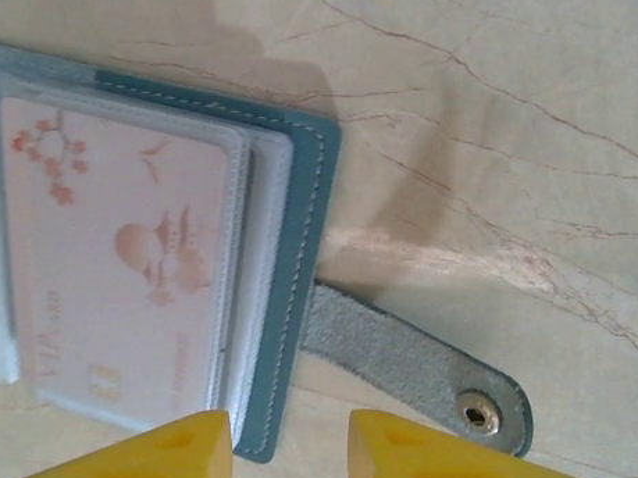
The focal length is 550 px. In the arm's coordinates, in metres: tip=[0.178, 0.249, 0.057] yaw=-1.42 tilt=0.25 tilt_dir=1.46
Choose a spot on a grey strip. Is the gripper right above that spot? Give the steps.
Grey strip: pixel (467, 396)
Going straight down, the gripper lands at: (333, 300)
Error right in the image: about 0.033 m
Error up in the image: about -0.019 m
Image right, in the arm's axes = (cos(yaw), sin(yaw)) = (cos(-1.42), sin(-1.42)) = (0.150, -0.989)
Image up, in the arm's axes = (-sin(yaw), cos(yaw)) = (0.989, 0.150)
Move = error right * image right + error up * image up = 0.033 * (0.150, -0.989) + (-0.019) * (0.989, 0.150) = (-0.014, -0.035) m
Goal = tip + move = (0.178, 0.249) + (-0.014, -0.035) = (0.164, 0.214) m
Length of the move = sqrt((-0.014)^2 + (-0.035)^2) = 0.038 m
Lined up (within 0.02 m)? 0.038 >= 0.02, so no
